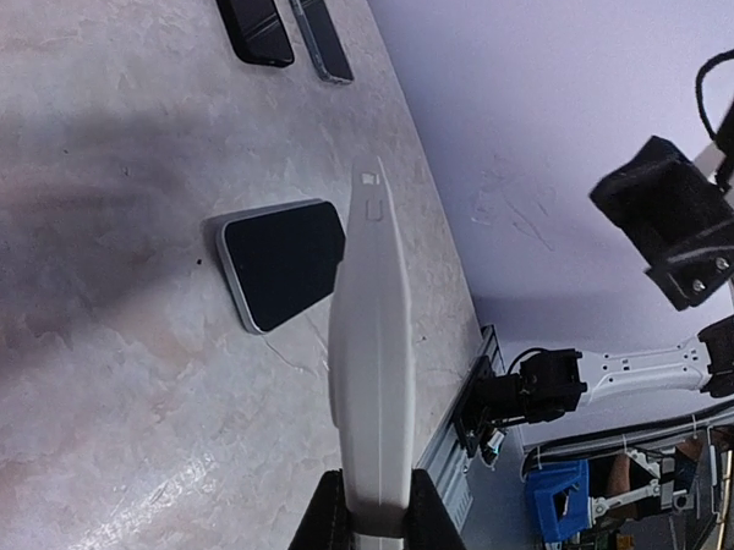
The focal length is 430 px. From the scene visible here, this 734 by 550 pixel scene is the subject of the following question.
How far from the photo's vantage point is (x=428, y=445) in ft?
1.41

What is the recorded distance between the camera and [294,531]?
0.775ft

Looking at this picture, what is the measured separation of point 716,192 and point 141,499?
35.2 cm

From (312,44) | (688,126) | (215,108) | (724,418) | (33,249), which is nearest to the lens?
(33,249)

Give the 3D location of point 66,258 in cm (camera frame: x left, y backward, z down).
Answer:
(13.4, -16.1, -0.7)

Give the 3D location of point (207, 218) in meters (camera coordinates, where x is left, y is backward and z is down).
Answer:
(0.095, -0.245, -0.034)

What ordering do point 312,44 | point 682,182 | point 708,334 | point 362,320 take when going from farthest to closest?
point 708,334
point 312,44
point 682,182
point 362,320

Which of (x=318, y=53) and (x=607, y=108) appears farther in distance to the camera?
(x=607, y=108)

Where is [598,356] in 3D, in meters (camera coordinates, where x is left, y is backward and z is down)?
(-0.315, -0.524, 0.111)

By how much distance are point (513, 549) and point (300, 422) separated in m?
0.57

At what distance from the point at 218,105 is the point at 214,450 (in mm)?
223

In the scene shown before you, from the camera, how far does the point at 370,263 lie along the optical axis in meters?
0.08

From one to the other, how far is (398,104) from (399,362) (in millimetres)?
634

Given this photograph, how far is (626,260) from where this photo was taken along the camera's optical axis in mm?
645

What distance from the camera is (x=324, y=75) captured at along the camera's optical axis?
1.369 ft

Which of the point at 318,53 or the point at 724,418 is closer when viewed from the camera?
the point at 318,53

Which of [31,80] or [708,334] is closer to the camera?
[31,80]

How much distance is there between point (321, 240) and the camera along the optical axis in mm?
334

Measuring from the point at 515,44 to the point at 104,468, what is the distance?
77.6 cm

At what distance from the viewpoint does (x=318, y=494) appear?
0.262ft

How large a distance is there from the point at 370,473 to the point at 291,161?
30.6cm

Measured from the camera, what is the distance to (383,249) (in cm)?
7.8

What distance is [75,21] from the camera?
17.5cm
